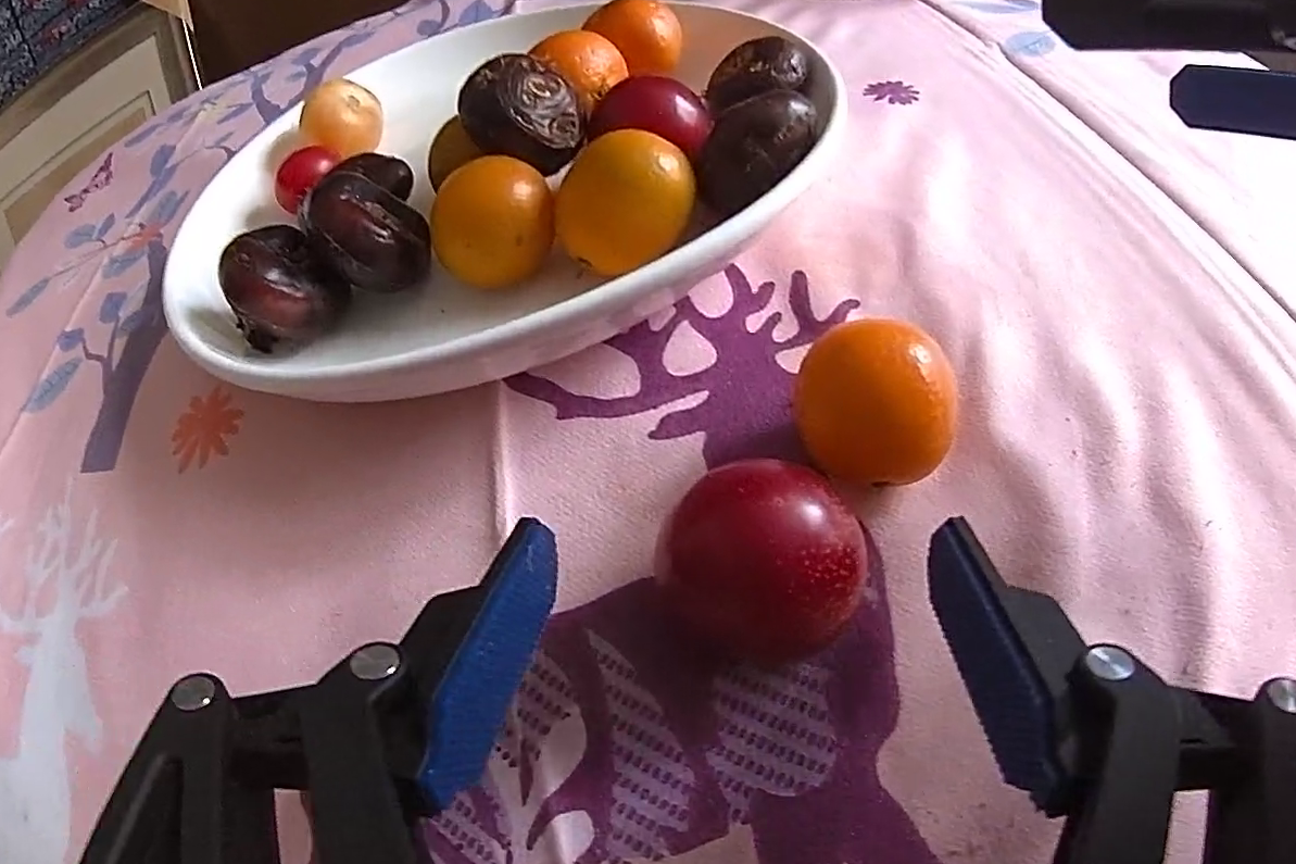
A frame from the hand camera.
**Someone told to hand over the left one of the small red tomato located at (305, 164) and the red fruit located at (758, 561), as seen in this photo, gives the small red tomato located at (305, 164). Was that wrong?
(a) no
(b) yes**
(a)

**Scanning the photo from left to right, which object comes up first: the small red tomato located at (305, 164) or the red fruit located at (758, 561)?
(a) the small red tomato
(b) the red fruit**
(a)

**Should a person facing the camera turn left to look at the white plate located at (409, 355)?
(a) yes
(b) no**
(b)

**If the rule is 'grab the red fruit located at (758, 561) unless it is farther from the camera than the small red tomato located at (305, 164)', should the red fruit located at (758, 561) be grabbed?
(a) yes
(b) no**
(a)

